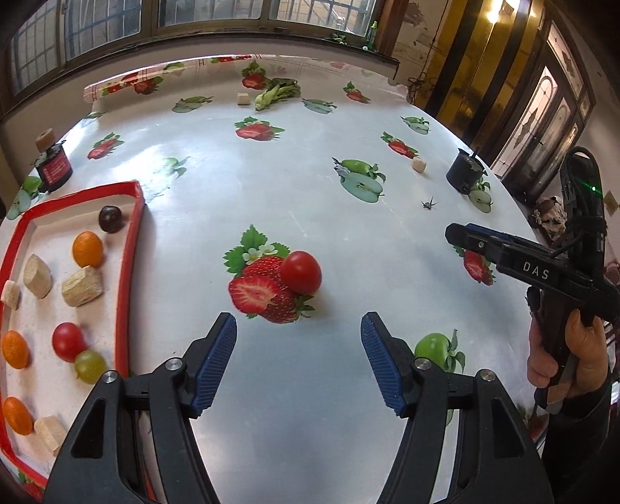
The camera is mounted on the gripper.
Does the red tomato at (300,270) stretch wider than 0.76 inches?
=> yes
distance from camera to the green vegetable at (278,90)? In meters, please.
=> ~0.404 meters
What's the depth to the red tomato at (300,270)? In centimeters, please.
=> ~17.5 centimeters
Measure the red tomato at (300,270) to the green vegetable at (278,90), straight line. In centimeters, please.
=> ~41.8 centimeters
